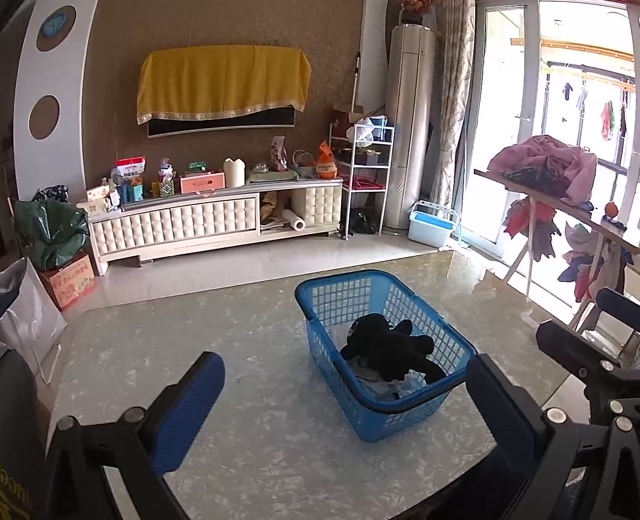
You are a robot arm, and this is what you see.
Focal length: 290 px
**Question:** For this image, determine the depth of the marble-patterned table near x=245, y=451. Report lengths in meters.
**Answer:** 0.310 m

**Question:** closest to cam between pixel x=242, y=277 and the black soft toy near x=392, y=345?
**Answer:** The black soft toy near x=392, y=345

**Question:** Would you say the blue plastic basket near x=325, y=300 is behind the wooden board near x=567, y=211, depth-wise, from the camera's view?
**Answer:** No

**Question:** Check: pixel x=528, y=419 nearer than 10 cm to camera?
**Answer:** Yes

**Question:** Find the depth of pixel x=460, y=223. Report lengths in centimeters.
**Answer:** 204.9 cm

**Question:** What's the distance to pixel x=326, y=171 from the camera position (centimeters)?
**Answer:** 182.1 cm

